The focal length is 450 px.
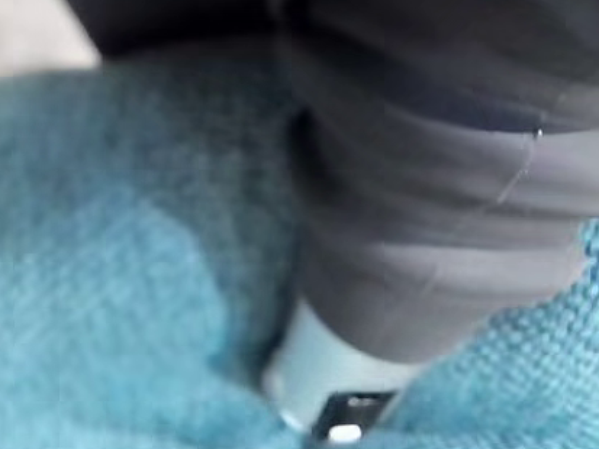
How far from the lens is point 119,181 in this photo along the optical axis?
0.283ft

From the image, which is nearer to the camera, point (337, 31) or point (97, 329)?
point (337, 31)

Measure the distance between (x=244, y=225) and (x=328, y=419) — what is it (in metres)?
0.041

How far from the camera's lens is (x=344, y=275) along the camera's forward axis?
70 mm

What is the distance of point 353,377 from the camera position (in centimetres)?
7.9

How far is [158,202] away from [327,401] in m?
0.049

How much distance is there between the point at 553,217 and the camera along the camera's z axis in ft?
0.201

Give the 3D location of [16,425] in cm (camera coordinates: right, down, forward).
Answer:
(-5.7, 4.0, 8.8)

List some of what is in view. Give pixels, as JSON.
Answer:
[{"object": "ribbed cover", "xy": [466, 152]}]

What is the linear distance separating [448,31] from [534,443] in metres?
0.081

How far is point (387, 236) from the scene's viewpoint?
6.5cm

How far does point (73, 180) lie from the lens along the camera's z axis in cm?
8.6

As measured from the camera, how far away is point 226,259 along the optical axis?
87mm

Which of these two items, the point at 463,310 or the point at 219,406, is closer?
the point at 463,310

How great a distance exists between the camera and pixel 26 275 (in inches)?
3.33

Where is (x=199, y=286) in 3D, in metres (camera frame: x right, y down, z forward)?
(-0.019, 0.012, 0.087)
